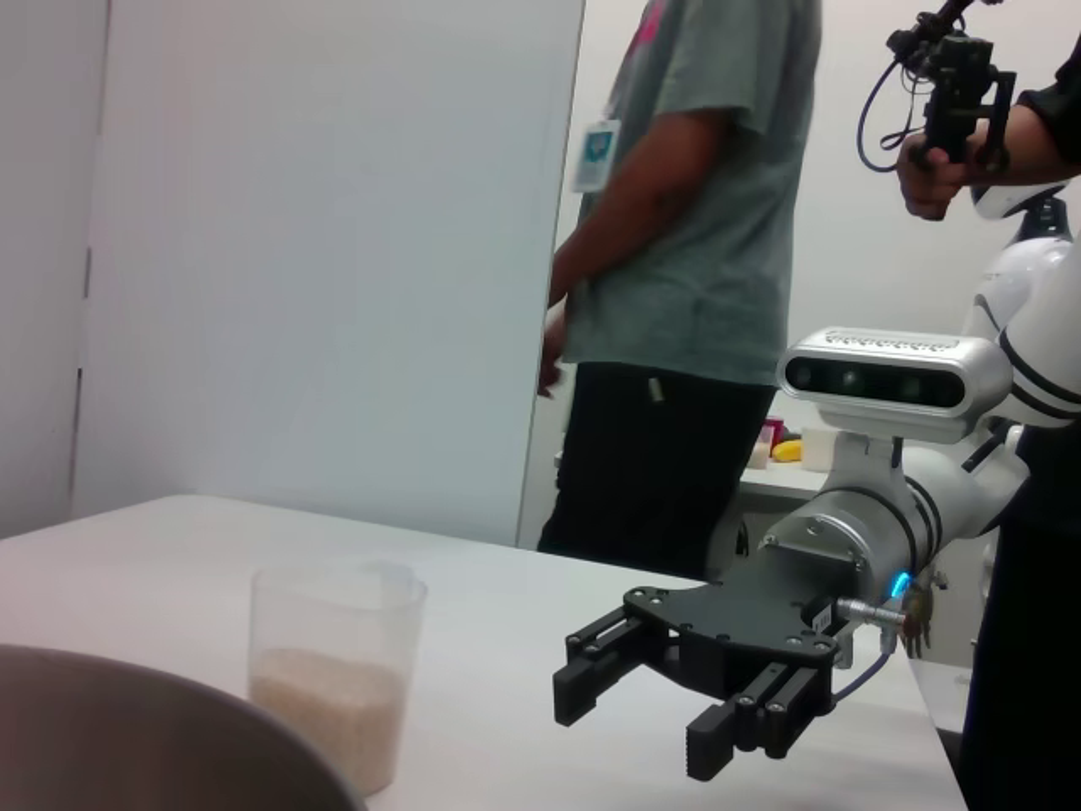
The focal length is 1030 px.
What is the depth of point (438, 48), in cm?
81.0
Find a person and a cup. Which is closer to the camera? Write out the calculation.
Person: at (684, 272), depth ≈ 100.5 cm
Cup: at (333, 678), depth ≈ 36.7 cm
Comparison: 36.7 < 100.5
Closer to the camera: cup
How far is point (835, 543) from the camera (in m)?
0.40
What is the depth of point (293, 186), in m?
0.84
